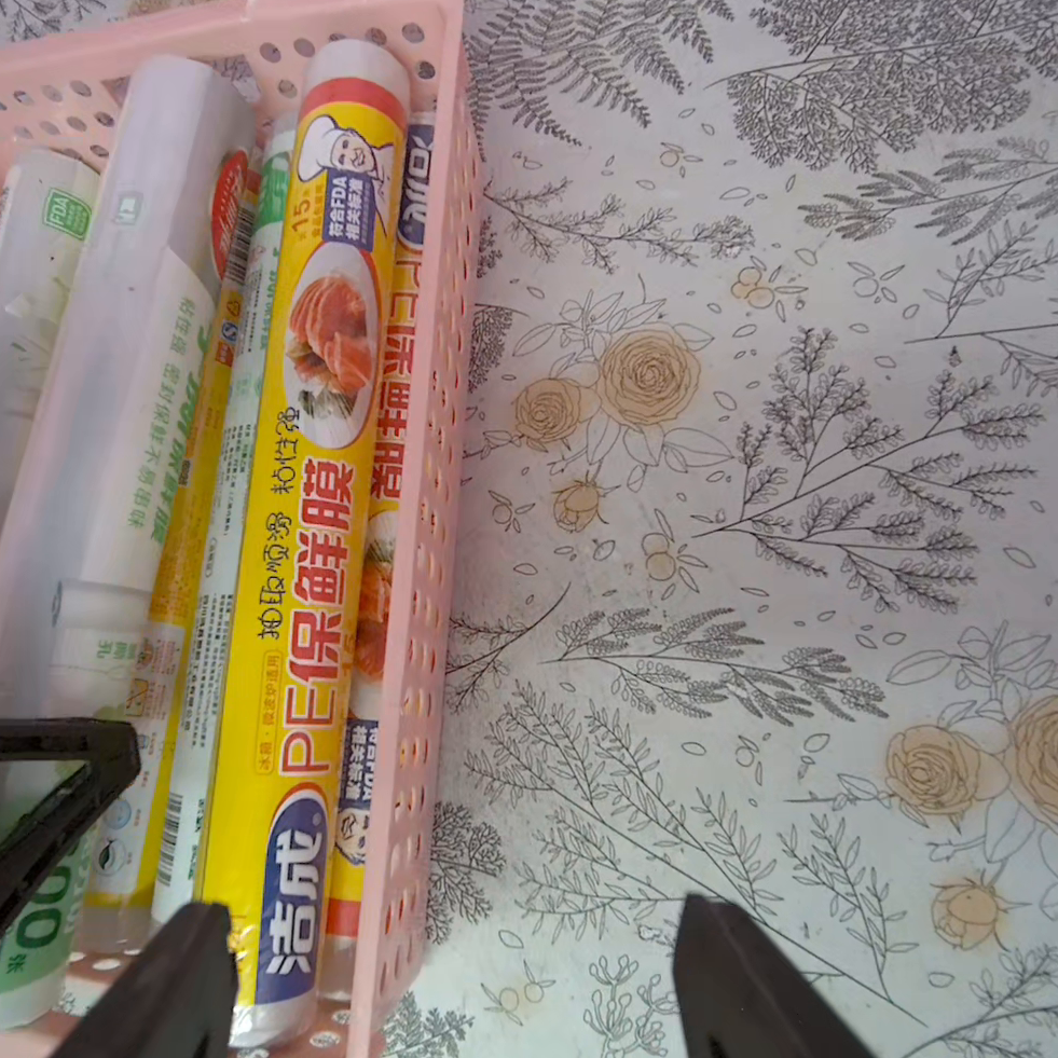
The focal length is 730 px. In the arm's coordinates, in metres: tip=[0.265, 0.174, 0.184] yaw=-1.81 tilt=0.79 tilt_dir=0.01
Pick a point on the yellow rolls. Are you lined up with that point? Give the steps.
Yellow rolls: pixel (313, 531)
Spot straight below the gripper: (573, 846)
Offset right in the picture: about -0.073 m
Offset up in the picture: about 0.092 m
Picture right, in the arm's axes = (cos(yaw), sin(yaw)) = (cos(-1.81), sin(-1.81)) = (-0.237, -0.972)
Picture up, in the arm's axes = (-sin(yaw), cos(yaw)) = (0.972, -0.237)
Move = offset right * picture right + offset up * picture up = -0.073 * (-0.237, -0.972) + 0.092 * (0.972, -0.237) = (0.107, 0.049) m
New position = tip + move = (0.265, 0.174) + (0.107, 0.049) = (0.372, 0.223) m
Length of the move = sqrt(0.107^2 + 0.049^2) = 0.118 m
Lined up (within 0.02 m)? 0.118 >= 0.02, so no
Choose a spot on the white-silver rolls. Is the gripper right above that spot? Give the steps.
White-silver rolls: pixel (121, 353)
Spot straight below the gripper: (573, 846)
Offset right in the picture: about -0.140 m
Offset up in the picture: about 0.152 m
Picture right, in the arm's axes = (cos(yaw), sin(yaw)) = (cos(-1.81), sin(-1.81)) = (-0.237, -0.972)
Picture up, in the arm's axes = (-sin(yaw), cos(yaw)) = (0.972, -0.237)
Move = offset right * picture right + offset up * picture up = -0.140 * (-0.237, -0.972) + 0.152 * (0.972, -0.237) = (0.181, 0.100) m
New position = tip + move = (0.265, 0.174) + (0.181, 0.100) = (0.446, 0.274) m
Length of the move = sqrt(0.181^2 + 0.100^2) = 0.207 m
Lined up (within 0.02 m)? 0.207 >= 0.02, so no
